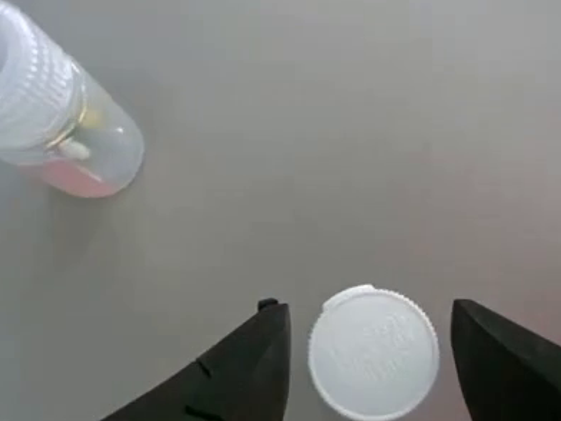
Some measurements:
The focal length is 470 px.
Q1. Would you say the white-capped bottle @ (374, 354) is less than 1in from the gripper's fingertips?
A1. yes

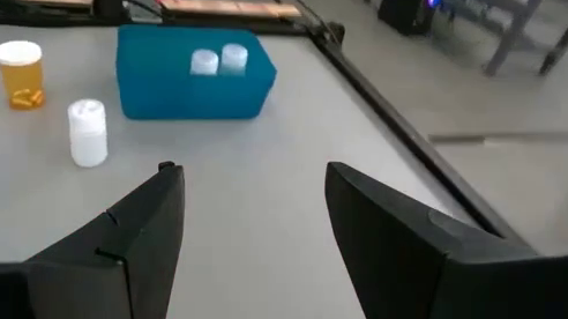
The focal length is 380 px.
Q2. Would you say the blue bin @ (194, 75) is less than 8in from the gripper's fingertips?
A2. no

